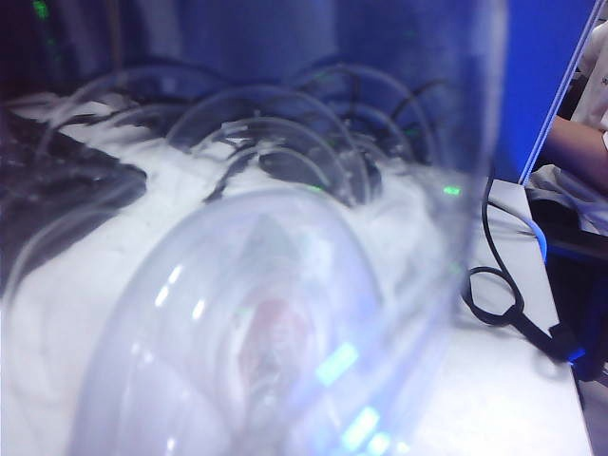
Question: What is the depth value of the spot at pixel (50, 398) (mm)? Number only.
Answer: 171

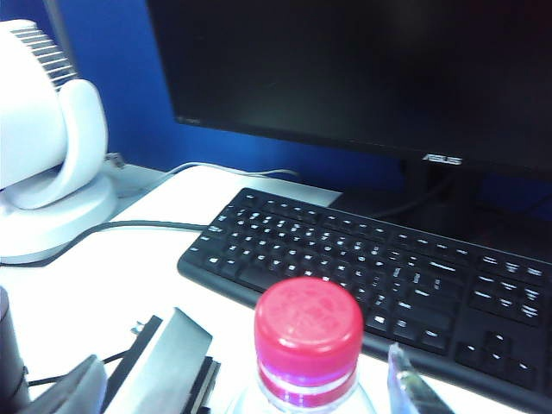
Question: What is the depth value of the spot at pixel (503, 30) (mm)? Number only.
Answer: 272

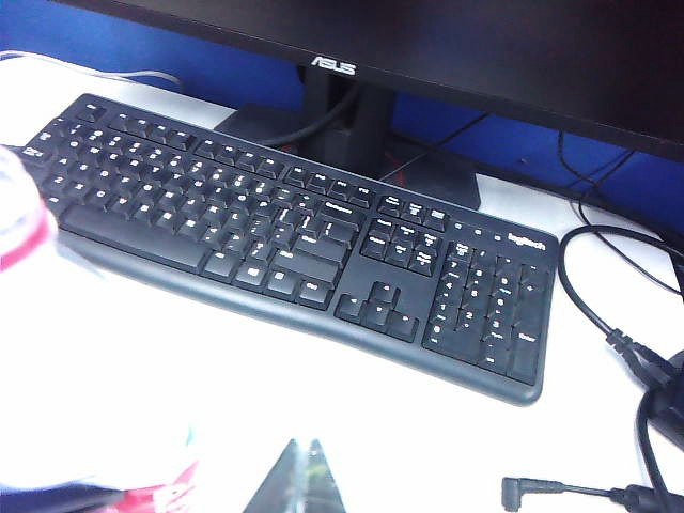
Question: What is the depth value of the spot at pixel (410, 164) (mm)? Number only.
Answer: 468

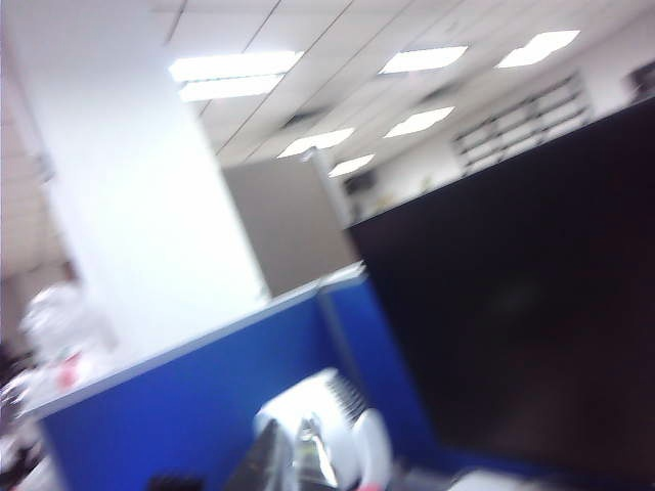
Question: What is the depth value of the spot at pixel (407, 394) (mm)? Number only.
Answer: 951

